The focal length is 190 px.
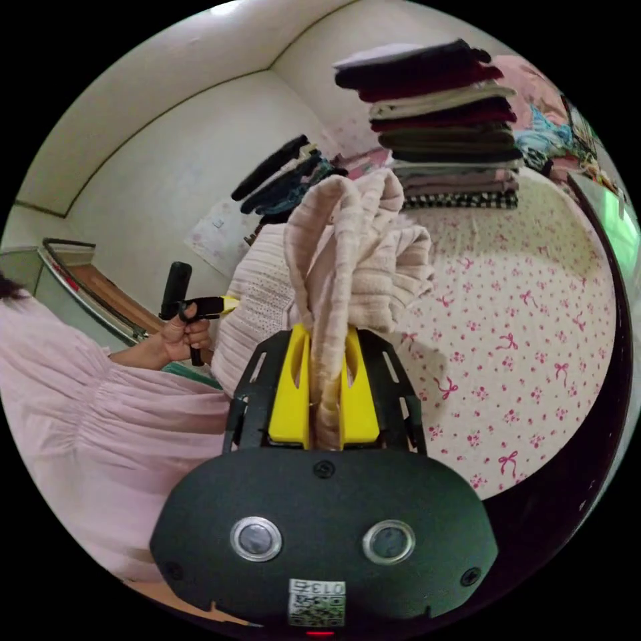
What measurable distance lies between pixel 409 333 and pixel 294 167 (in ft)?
2.236

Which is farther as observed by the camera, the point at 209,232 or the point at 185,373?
the point at 209,232

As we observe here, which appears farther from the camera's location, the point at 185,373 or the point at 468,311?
the point at 185,373

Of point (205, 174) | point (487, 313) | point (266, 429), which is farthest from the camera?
point (205, 174)

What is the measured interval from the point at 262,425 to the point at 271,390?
16mm

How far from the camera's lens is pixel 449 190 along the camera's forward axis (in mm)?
351

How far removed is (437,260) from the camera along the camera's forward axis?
1.091ft

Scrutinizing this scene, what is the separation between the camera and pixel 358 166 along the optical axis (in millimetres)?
1588

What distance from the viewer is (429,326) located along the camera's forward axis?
272 millimetres

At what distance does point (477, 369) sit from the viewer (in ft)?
0.661

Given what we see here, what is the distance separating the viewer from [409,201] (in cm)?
45.5

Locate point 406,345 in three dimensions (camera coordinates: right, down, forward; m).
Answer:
(0.138, 0.031, 0.282)

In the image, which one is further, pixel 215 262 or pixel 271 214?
pixel 215 262

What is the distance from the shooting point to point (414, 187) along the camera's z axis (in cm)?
41.1

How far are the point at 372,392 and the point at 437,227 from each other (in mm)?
491

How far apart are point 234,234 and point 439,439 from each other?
8.115 feet

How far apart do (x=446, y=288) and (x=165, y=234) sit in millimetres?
2551

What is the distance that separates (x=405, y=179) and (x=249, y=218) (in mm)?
2118

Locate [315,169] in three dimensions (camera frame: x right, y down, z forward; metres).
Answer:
(-0.022, -0.651, 0.621)

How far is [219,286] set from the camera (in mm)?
2064

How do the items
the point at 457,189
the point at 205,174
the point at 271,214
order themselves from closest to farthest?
the point at 457,189 < the point at 271,214 < the point at 205,174

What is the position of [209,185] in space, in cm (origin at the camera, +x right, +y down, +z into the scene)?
(-131.1, -165.1, 160.0)

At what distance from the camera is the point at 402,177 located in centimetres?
40.5
